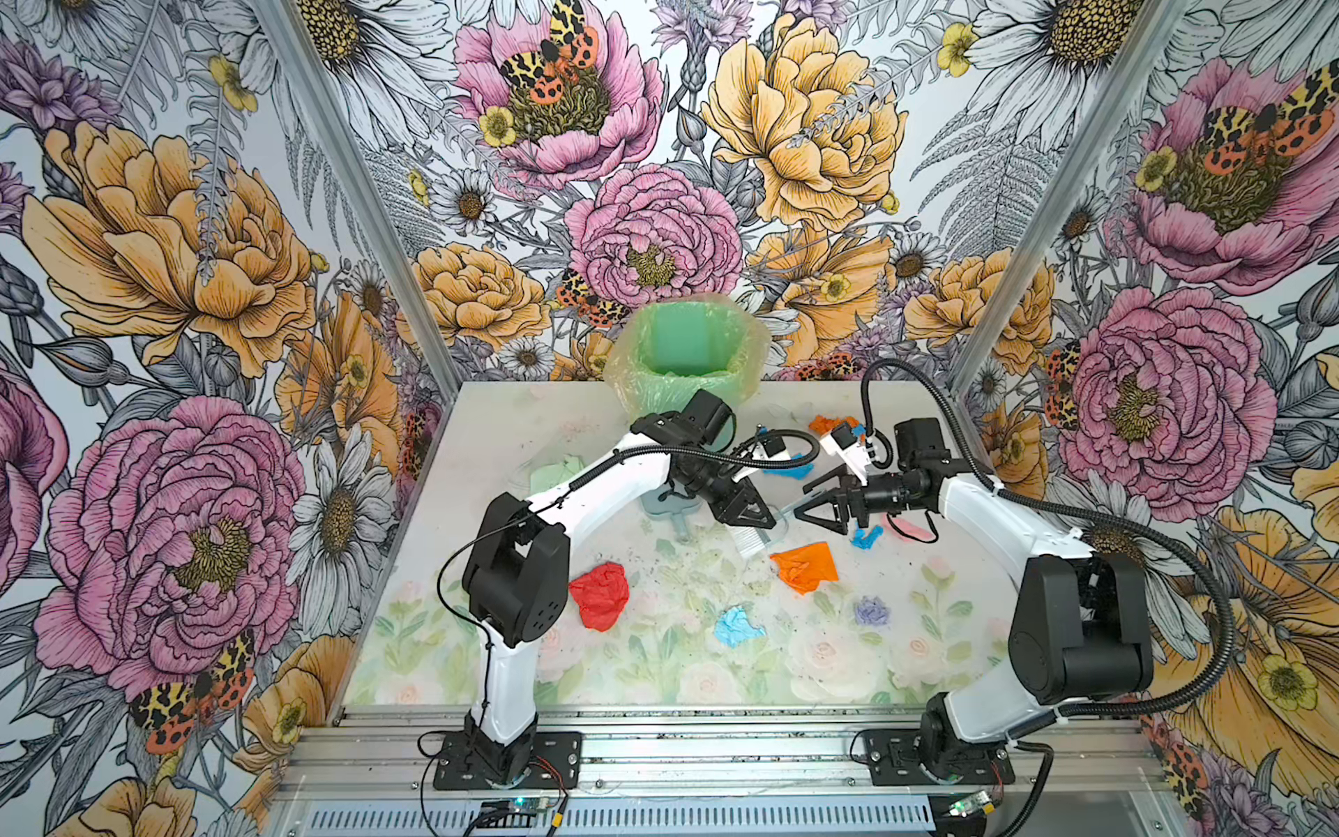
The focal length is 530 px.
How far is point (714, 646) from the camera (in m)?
0.86
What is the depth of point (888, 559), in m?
0.96
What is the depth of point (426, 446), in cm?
115.7
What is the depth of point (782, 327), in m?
1.15
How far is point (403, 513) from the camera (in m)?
1.06
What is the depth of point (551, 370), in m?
1.24
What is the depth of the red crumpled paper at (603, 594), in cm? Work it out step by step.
Endpoints: (592, 568), (614, 621)
Actual size ≈ 9.6 cm
Size in the image = sqrt((614 - 592)^2 + (621 - 568)^2) = 57 px
Depth = focal length * actual size / size in the image = 530 * 9.6 / 57 = 89.3 cm
